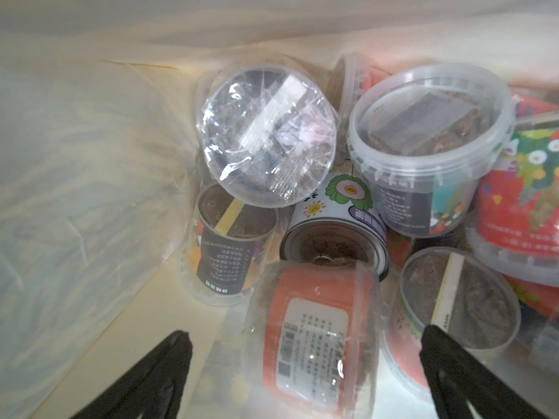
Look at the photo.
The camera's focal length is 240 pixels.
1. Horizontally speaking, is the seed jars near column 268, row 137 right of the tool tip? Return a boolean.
False
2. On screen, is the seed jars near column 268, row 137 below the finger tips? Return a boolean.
False.
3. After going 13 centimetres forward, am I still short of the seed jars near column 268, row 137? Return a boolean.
False
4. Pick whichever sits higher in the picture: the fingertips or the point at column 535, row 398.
The fingertips are higher in the picture.
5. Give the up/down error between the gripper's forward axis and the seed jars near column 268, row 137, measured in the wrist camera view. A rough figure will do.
About 6 centimetres up.
